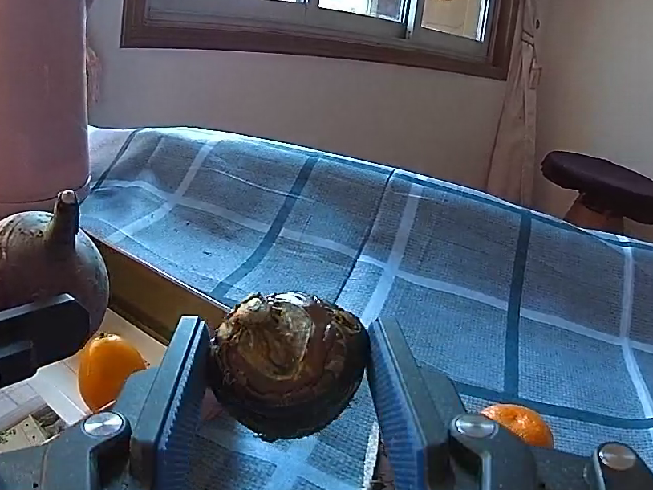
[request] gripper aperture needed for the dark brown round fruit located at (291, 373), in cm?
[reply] 3.7 centimetres wide.
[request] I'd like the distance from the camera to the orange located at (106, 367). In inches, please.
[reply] The depth is 8.1 inches.
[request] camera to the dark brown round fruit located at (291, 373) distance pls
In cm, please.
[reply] Roughly 10.8 centimetres.
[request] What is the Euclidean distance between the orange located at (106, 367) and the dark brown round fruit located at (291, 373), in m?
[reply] It's about 0.134 metres.
